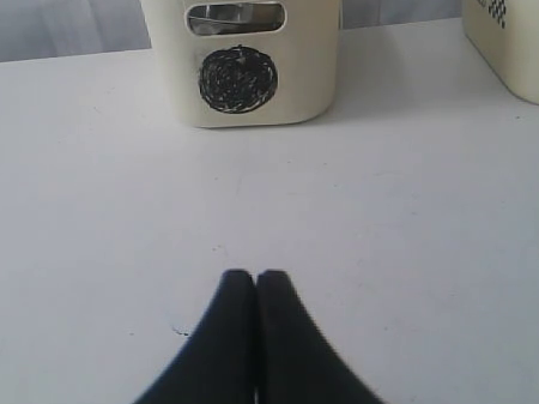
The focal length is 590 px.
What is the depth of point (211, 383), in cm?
7.7
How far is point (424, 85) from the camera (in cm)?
57.0
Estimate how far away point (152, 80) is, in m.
0.639
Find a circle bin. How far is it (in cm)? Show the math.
Location: (231, 74)
Opposite edges: (146, 22), (339, 10)
Span in the image = sqrt((339 - 146)**2 + (22 - 10)**2) = 193 px
Actual span ~ 15.7 cm
Depth = focal length * actual span / span in the image = 590 * 15.7 / 193 = 48.0 cm
